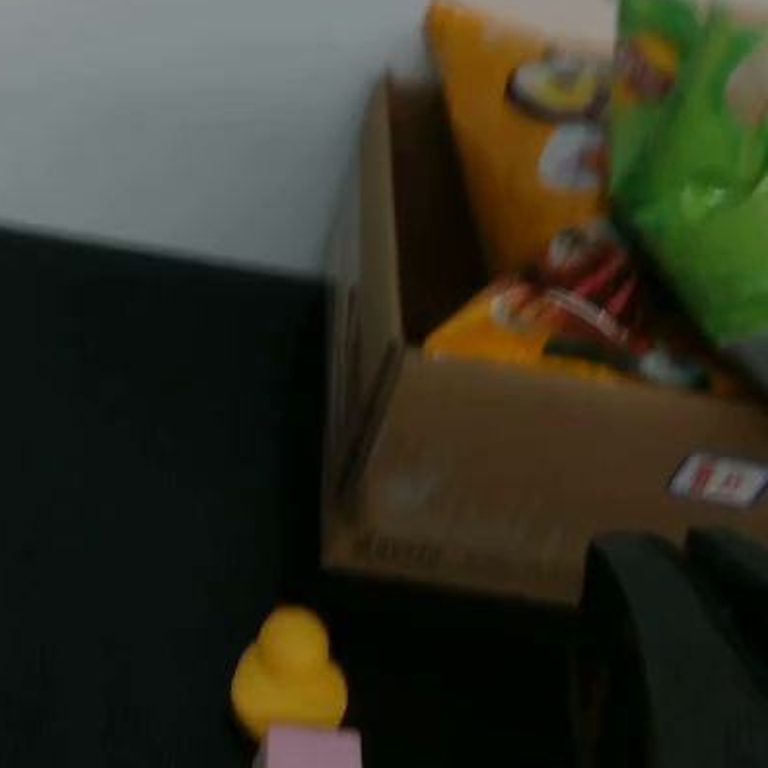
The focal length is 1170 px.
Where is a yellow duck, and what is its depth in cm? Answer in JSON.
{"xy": [286, 681], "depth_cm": 46.9}
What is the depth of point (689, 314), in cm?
44.7
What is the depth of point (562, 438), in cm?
46.4
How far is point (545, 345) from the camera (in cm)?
45.5
